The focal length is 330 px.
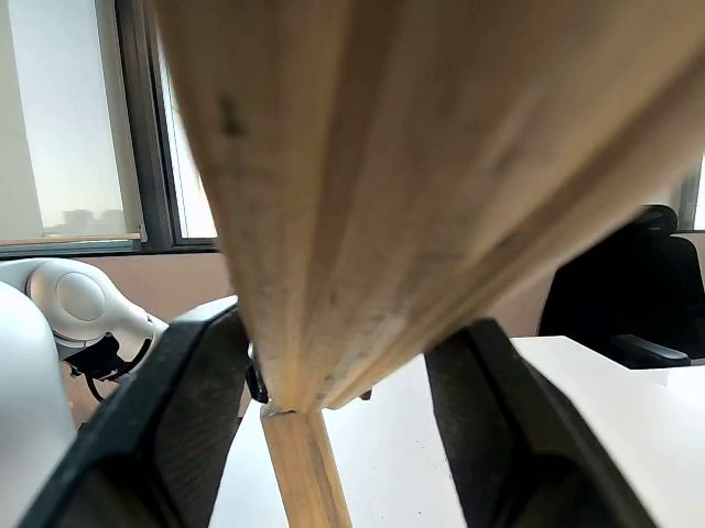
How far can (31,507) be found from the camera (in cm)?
4.4

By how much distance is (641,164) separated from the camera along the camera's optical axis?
0.042m

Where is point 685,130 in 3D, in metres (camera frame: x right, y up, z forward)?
(0.042, 0.019, 0.040)

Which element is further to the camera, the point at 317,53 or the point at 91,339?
the point at 91,339

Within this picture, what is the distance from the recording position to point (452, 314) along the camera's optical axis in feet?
0.220

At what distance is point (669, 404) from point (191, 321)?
77.1 cm

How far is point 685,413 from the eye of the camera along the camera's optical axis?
1.731 feet

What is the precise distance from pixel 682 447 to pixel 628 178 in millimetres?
640

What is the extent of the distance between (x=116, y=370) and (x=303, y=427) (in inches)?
12.53

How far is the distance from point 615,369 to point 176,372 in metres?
0.866

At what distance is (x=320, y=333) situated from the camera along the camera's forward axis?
76 millimetres

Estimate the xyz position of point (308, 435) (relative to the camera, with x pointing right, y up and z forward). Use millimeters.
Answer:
(-15, -58, 127)

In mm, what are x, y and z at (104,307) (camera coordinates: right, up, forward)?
(-232, -24, 320)

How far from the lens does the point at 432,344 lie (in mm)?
79

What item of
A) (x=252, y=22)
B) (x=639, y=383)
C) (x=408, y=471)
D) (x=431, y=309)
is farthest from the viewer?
(x=639, y=383)

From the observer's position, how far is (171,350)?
0.066 m

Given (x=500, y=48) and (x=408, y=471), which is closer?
(x=500, y=48)

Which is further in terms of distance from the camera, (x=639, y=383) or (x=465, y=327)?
(x=639, y=383)

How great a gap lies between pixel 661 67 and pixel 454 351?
0.054 metres

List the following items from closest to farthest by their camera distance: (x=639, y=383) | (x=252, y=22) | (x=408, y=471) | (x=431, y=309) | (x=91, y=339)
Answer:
1. (x=252, y=22)
2. (x=431, y=309)
3. (x=91, y=339)
4. (x=408, y=471)
5. (x=639, y=383)

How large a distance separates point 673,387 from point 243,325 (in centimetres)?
83.2

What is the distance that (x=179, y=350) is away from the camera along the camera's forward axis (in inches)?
2.58

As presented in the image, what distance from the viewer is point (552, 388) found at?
0.199 ft
